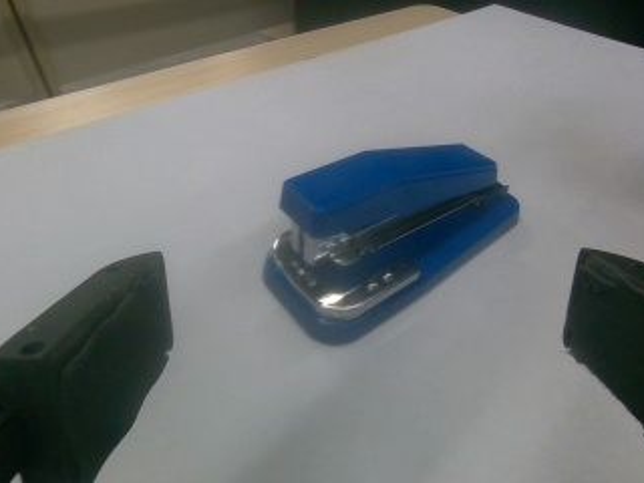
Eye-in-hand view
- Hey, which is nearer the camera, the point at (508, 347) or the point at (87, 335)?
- The point at (87, 335).
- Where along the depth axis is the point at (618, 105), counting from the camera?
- 13.2 inches.
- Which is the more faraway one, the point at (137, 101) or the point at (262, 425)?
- The point at (137, 101).
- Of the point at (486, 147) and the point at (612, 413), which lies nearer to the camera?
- The point at (612, 413).
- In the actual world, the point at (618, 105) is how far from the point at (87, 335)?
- 15.6 inches.
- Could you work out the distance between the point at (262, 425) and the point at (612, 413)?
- 5.0 inches.
